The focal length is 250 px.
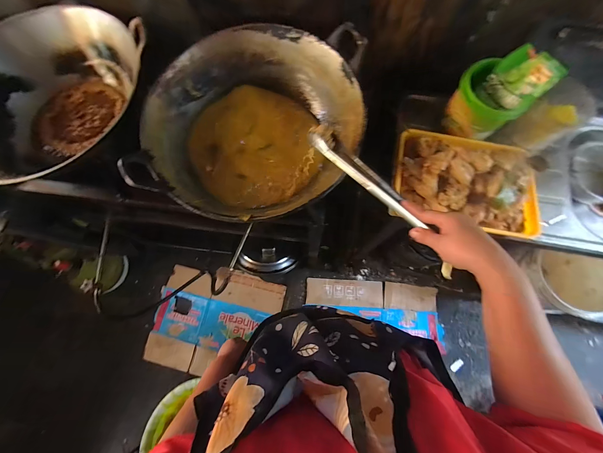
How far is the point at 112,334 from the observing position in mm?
1686

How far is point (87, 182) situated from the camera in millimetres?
784

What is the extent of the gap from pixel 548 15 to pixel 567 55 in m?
0.144

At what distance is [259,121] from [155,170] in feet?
1.027

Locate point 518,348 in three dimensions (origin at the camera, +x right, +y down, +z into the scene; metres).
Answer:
(0.249, 0.140, 0.292)

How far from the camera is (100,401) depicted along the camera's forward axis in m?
1.595

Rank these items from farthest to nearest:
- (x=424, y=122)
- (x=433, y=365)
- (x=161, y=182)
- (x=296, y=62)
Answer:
(x=424, y=122) > (x=296, y=62) > (x=161, y=182) > (x=433, y=365)

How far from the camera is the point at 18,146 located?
780 mm

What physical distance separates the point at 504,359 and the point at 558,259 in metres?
1.252

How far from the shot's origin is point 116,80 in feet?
2.649

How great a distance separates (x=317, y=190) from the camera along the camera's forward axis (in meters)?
0.620

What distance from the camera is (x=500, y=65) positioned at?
642mm

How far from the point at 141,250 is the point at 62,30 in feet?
3.537

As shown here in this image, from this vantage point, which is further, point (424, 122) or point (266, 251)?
point (266, 251)

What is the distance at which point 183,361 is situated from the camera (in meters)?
1.331

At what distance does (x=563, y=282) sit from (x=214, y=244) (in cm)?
162.7

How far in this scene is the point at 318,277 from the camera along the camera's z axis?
1379 millimetres

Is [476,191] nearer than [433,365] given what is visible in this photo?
No

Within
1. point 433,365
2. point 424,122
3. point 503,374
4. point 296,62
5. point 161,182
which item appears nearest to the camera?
point 503,374

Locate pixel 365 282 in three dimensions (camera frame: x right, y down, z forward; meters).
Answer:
(0.338, 0.294, 1.344)

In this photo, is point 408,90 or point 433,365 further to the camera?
point 408,90

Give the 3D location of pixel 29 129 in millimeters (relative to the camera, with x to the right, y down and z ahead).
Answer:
(-873, -310, 815)

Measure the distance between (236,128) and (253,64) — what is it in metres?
0.213
